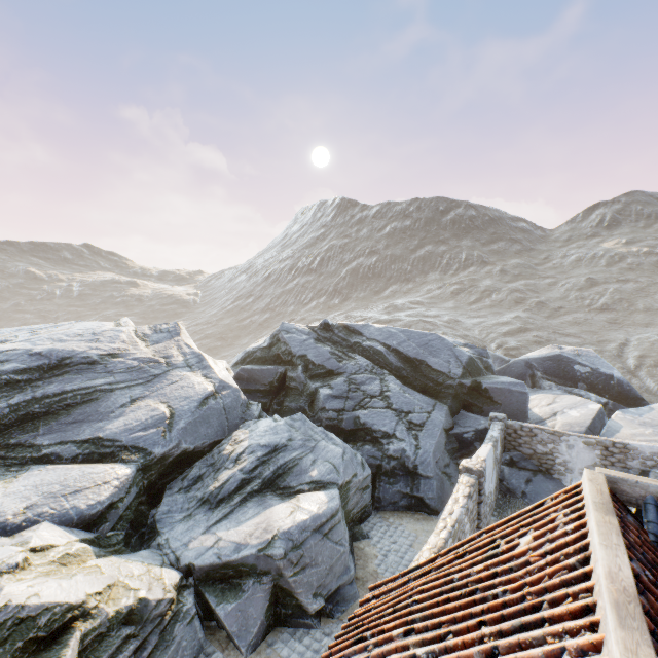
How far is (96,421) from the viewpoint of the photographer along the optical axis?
38.6ft

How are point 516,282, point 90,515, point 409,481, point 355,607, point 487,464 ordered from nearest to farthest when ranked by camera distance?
point 90,515 < point 355,607 < point 487,464 < point 409,481 < point 516,282

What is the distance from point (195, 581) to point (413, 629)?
7009 millimetres

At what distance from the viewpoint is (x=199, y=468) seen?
462 inches

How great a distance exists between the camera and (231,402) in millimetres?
14289

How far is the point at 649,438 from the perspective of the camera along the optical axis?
49.3 feet

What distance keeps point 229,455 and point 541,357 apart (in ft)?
70.0

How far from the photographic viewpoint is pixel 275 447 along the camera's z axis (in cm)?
1211

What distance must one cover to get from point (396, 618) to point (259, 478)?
7450 millimetres

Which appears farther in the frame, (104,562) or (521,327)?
(521,327)

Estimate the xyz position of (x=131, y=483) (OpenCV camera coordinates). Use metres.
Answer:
(-5.71, 4.46, 9.49)

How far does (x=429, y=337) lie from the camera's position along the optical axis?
2064cm

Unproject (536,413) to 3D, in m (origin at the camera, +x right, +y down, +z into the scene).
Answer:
(11.33, 4.64, 18.00)

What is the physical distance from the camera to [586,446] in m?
13.7

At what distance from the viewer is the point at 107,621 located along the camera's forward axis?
6285 millimetres

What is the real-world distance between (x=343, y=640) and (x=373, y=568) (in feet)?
20.8

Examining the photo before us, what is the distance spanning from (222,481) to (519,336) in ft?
141

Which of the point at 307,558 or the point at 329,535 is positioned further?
the point at 329,535

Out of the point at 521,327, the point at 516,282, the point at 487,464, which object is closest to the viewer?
the point at 487,464

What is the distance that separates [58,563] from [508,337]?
4635 cm

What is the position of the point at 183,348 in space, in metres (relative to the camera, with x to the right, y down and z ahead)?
(-7.39, 0.97, 16.72)

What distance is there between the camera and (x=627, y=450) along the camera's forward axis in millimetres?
13070

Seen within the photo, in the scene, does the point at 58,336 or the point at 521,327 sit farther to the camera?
the point at 521,327
